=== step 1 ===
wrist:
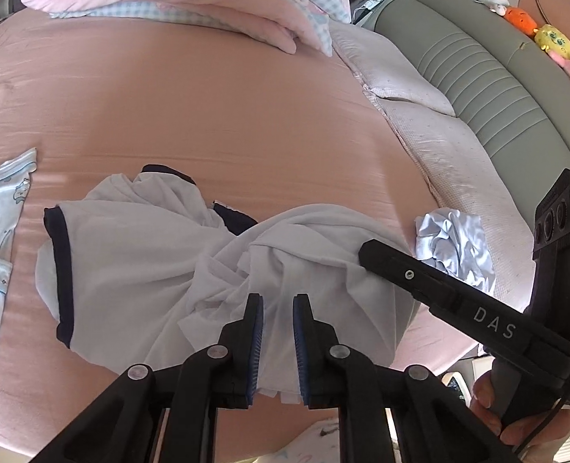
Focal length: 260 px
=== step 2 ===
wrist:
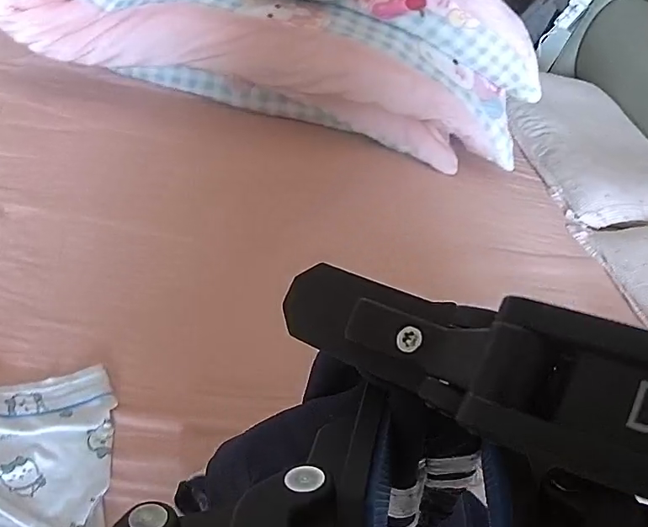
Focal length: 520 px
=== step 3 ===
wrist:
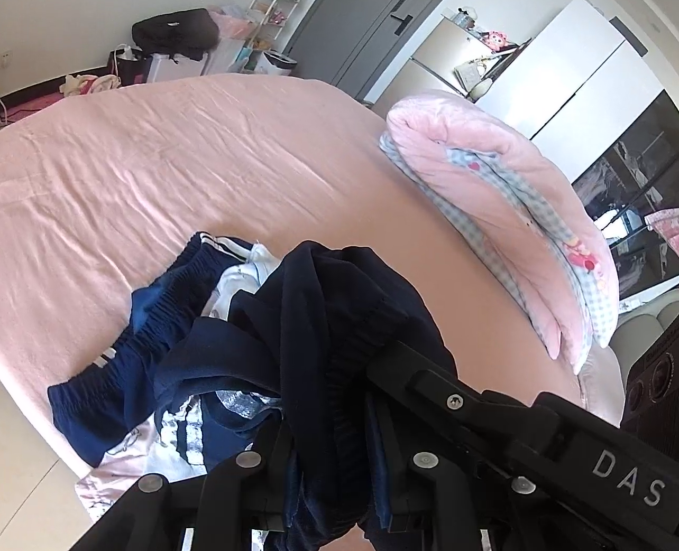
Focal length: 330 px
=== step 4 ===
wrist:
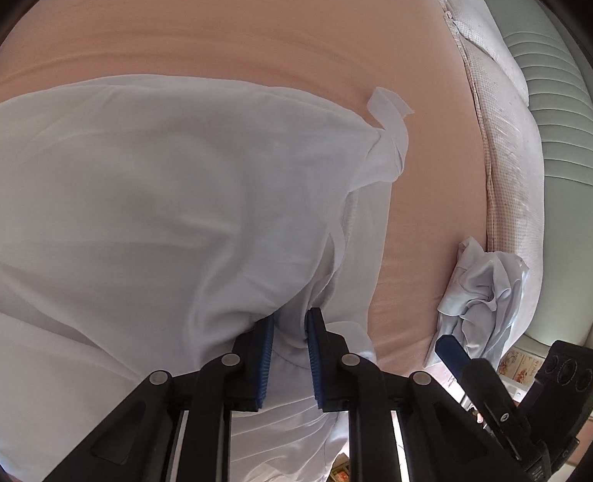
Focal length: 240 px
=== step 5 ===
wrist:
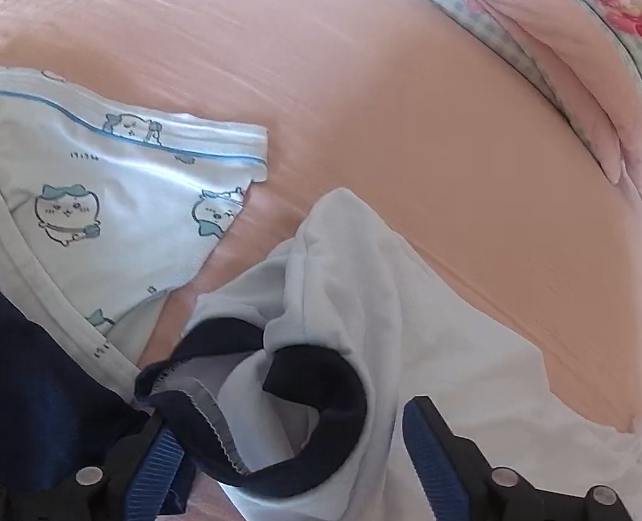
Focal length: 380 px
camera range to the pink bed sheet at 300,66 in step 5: 30.6 centimetres.
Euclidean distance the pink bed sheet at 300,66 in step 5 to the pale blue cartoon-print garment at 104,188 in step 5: 20.6 centimetres.
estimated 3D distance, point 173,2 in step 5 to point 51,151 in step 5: 23.4 centimetres.
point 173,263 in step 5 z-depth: 18.3 centimetres.
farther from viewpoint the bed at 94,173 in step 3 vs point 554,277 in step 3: Point 554,277 in step 3.
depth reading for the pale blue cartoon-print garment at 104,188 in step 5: 18.3 centimetres.
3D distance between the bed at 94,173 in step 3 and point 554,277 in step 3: 99.4 centimetres.
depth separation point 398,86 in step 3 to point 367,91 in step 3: 43.1 centimetres.
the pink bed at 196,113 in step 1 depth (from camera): 36.0 centimetres.
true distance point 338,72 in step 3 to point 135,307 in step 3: 273.3 centimetres.
